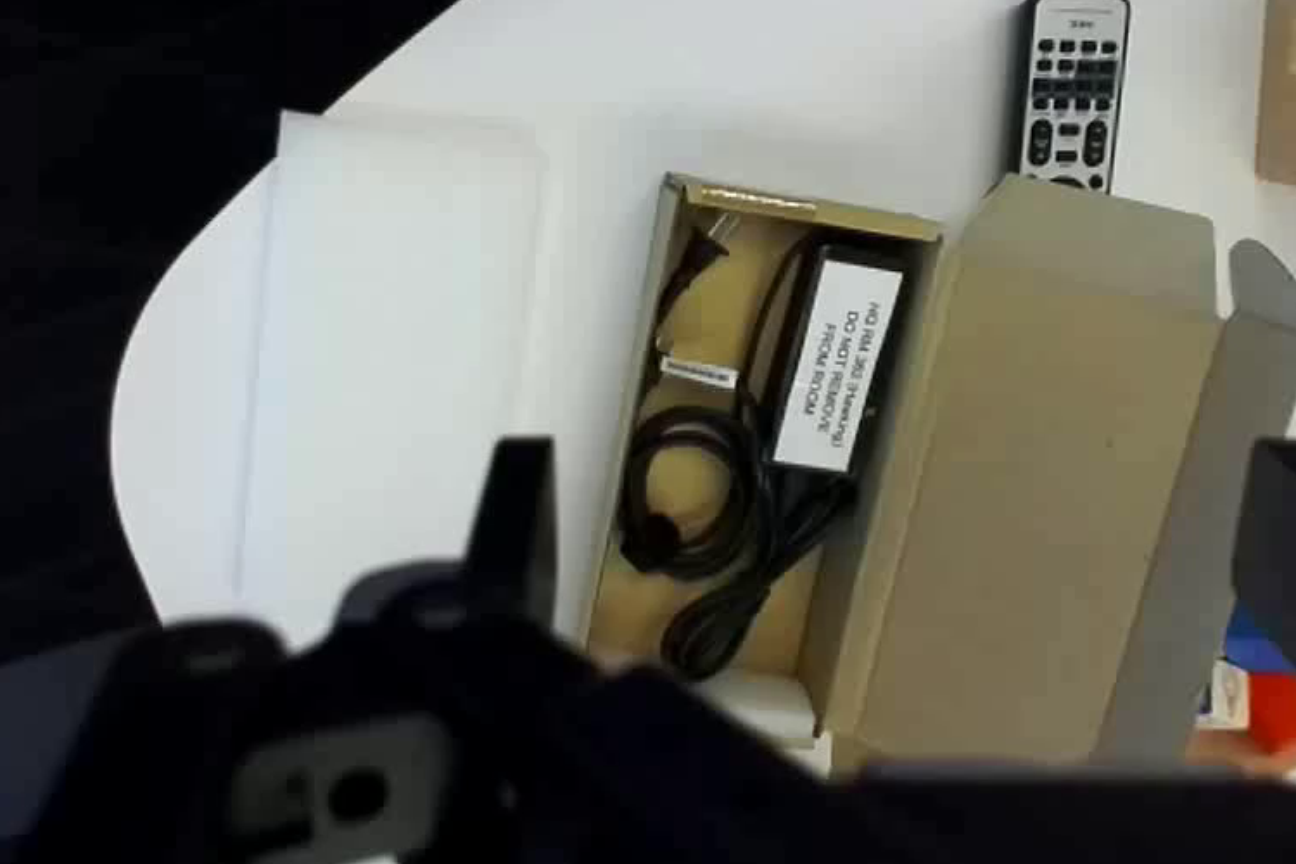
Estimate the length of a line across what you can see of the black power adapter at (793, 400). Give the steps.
Actual size ≈ 18.8 cm
Edges: (662, 572), (901, 261)
Size in pixels = √((901 - 662)² + (572 - 261)²) = 392 px
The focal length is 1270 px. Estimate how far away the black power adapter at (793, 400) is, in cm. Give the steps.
Distance = focal length · actual size / size in pixels = 1270 · 18.8 / 392 = 60.9 cm
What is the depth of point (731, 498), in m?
0.620
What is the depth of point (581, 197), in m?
0.583
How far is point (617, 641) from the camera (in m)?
0.635
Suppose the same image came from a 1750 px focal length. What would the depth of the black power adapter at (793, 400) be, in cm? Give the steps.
Distance = focal length · actual size / size in pixels = 1750 · 18.8 / 392 = 83.9 cm
